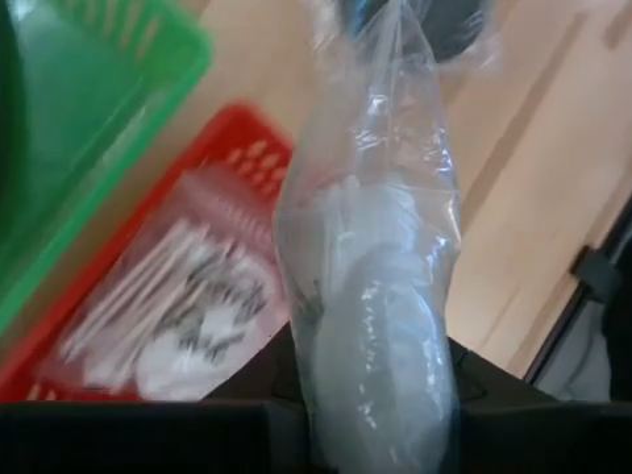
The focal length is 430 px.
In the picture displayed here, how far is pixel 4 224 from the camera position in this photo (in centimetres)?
16.6

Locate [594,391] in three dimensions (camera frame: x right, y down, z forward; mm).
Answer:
(238, 132, 359)

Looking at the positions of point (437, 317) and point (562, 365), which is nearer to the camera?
point (437, 317)

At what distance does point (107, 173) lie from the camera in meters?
0.130

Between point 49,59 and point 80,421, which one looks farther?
point 49,59

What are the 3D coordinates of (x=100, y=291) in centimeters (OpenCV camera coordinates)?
(-8.0, 2.0, 15.7)

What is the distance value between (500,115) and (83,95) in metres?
0.230

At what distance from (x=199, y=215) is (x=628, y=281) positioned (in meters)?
0.355

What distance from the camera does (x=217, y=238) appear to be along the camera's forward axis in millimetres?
175

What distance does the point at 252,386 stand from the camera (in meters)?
0.061

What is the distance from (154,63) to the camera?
0.164 metres

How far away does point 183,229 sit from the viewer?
0.547 ft

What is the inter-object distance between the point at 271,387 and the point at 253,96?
16.6cm

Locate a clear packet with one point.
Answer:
(373,285)

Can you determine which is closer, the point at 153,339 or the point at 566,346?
the point at 153,339

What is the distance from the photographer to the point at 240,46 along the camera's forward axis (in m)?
0.193

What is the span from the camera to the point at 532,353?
321 millimetres

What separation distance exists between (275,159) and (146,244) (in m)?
0.059
